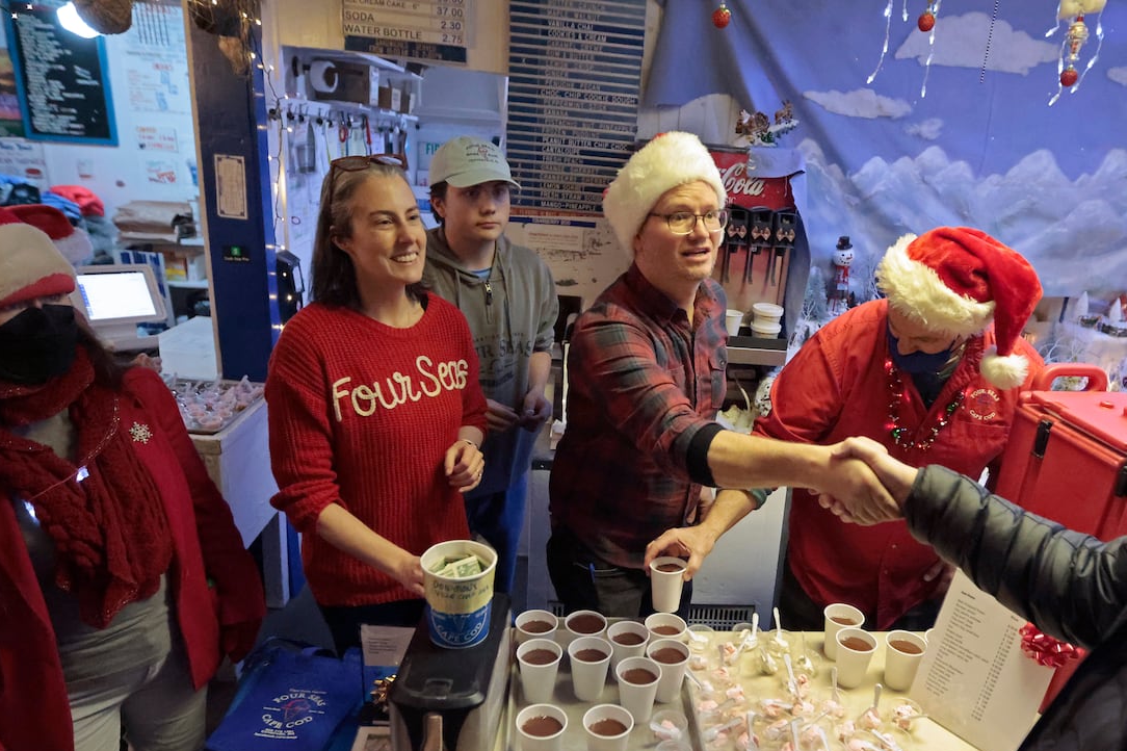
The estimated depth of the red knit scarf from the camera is 1.4 m.
